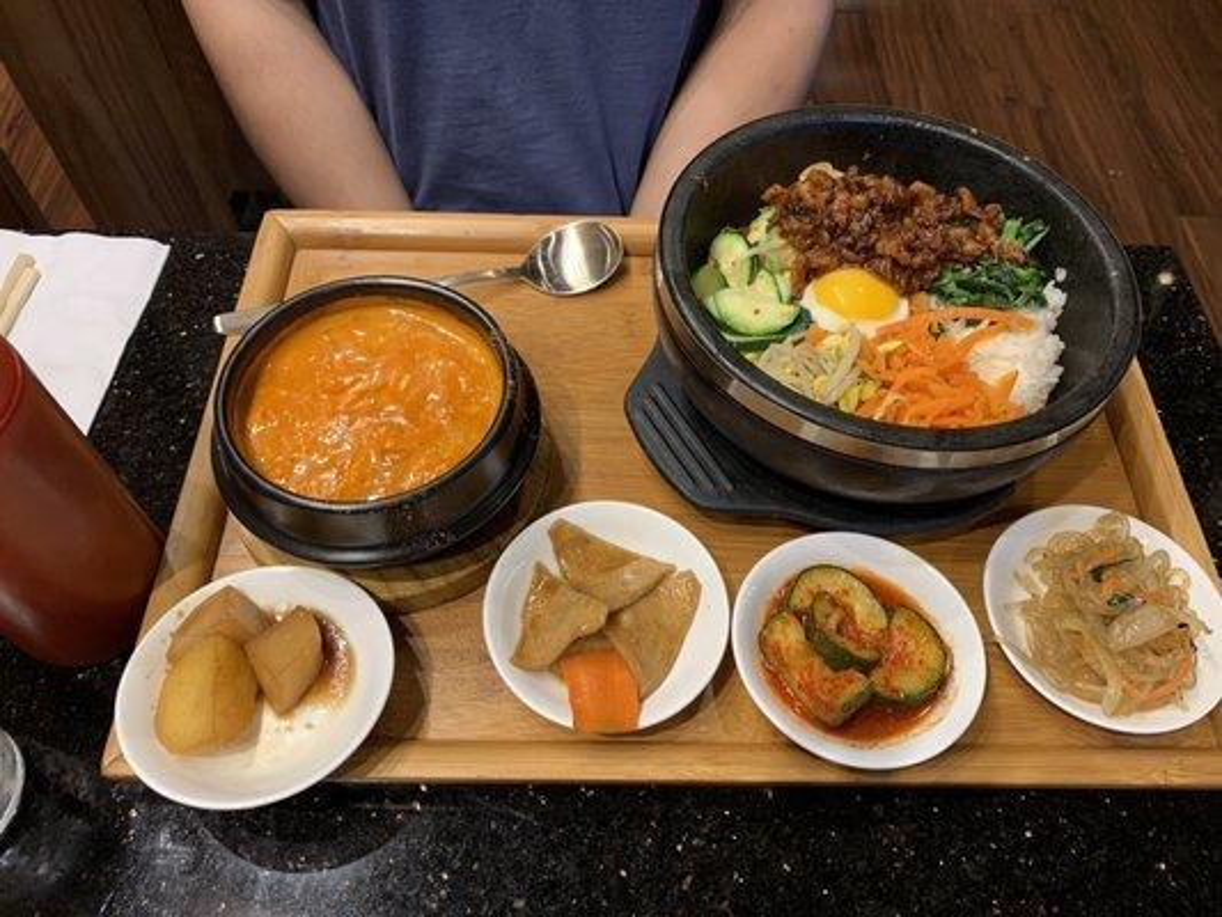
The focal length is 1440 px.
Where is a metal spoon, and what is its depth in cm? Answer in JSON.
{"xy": [539, 271], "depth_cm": 68.9}
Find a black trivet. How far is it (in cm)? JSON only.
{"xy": [762, 484], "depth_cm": 60.5}
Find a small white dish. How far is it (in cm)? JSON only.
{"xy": [276, 734], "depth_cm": 54.3}
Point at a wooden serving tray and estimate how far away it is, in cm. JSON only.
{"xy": [606, 459], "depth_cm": 63.6}
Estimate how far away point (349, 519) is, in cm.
53.9
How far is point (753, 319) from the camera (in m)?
0.639
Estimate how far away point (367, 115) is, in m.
0.762
